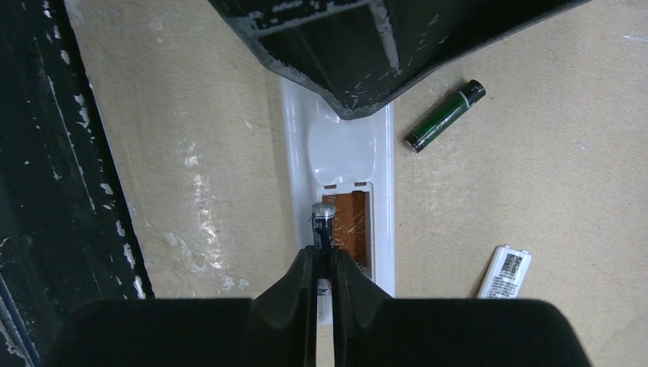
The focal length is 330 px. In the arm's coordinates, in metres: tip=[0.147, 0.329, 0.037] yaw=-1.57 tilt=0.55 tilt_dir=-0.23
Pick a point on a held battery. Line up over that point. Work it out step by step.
Held battery: pixel (322, 221)
Going straight down, the gripper lands at: (319, 224)
Error right in the image ≈ -0.002 m
Error up in the image ≈ 0.015 m
Image right, in the arm's axes = (cos(yaw), sin(yaw)) = (cos(-1.57), sin(-1.57)) = (0.001, -1.000)
Image up, in the arm's axes = (-sin(yaw), cos(yaw)) = (1.000, 0.001)
Move = error right * image right + error up * image up = -0.002 * (0.001, -1.000) + 0.015 * (1.000, 0.001) = (0.015, 0.002) m
New position = tip + move = (0.147, 0.329) + (0.015, 0.002) = (0.162, 0.331) m
Distance to move = sqrt(0.015^2 + 0.002^2) = 0.015 m
Lined up already (within 0.02 m)? 0.015 < 0.02, so yes
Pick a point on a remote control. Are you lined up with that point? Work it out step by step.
Remote control: pixel (341, 149)
Going straight down, the gripper lands at: (319, 224)
Error right in the image ≈ 0.008 m
Error up in the image ≈ 0.043 m
Image right, in the arm's axes = (cos(yaw), sin(yaw)) = (cos(-1.57), sin(-1.57)) = (0.001, -1.000)
Image up, in the arm's axes = (-sin(yaw), cos(yaw)) = (1.000, 0.001)
Move = error right * image right + error up * image up = 0.008 * (0.001, -1.000) + 0.043 * (1.000, 0.001) = (0.043, -0.008) m
New position = tip + move = (0.147, 0.329) + (0.043, -0.008) = (0.190, 0.321) m
Distance to move = sqrt(0.043^2 + (-0.008)^2) = 0.044 m
Lined up (within 0.02 m)? 0.044 >= 0.02, so no
